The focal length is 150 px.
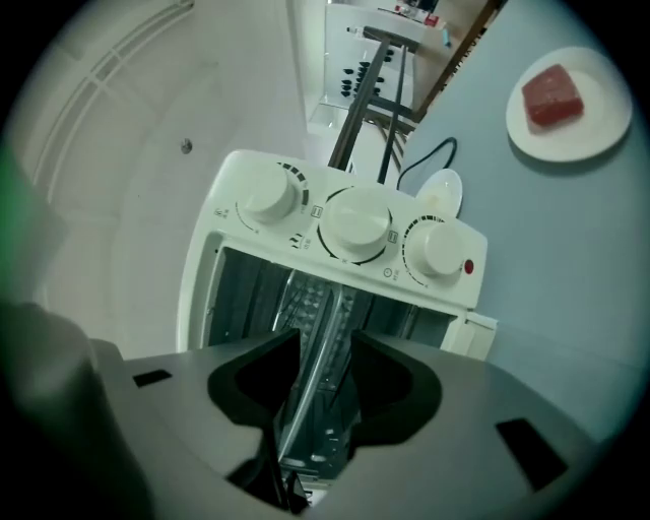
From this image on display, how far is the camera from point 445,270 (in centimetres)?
8.6

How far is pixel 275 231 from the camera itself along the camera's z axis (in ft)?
0.33

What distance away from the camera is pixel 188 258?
0.10 m

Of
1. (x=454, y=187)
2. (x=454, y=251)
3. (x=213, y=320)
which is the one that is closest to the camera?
(x=454, y=251)

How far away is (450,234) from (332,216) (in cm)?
8.1

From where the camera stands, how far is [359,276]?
101 millimetres

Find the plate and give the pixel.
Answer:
(564, 101)

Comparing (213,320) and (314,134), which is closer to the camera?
(213,320)

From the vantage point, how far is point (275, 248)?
9.9 cm

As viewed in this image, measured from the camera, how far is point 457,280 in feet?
0.33

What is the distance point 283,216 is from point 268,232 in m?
0.01

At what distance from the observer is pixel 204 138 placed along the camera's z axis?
70.92 inches

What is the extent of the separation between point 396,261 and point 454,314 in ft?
0.26

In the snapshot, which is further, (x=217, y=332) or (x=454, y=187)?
(x=454, y=187)

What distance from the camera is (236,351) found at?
0.180ft

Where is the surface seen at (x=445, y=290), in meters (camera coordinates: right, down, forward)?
(0.092, 0.026, 0.100)

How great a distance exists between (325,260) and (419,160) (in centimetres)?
41.0

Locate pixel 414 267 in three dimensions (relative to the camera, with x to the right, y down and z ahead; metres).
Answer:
(0.063, 0.007, 0.100)
